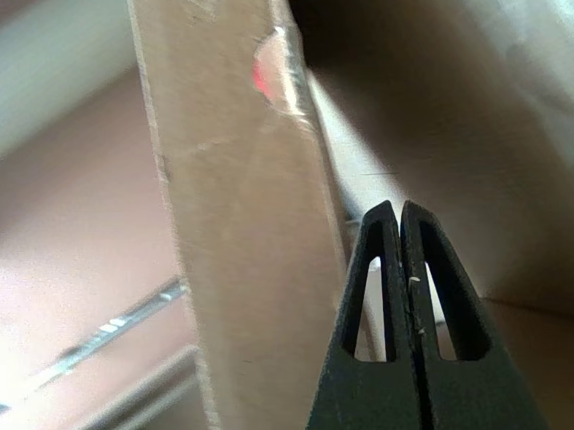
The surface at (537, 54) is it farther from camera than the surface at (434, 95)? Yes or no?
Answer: No.
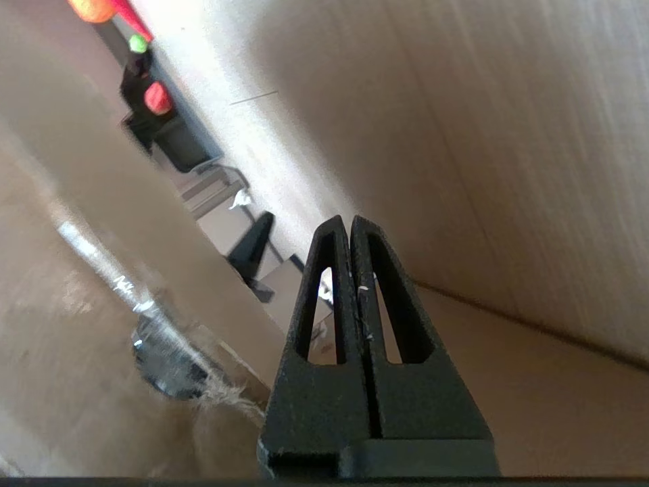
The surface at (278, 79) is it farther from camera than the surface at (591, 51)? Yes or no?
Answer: Yes.
